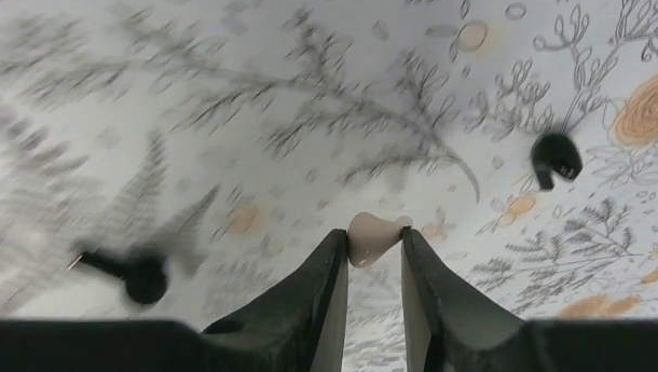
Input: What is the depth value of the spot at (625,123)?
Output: 17.0 cm
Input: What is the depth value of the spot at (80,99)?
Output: 12.1 cm
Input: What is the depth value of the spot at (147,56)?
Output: 11.6 cm
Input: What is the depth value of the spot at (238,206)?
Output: 16.0 cm
